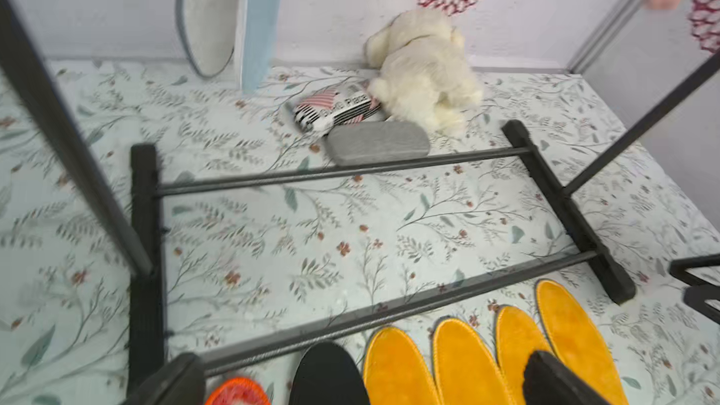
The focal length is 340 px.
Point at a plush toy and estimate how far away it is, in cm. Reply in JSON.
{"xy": [427, 82], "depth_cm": 51.1}
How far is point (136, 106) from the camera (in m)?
0.455
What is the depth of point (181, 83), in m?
0.498
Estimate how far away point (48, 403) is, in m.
0.270
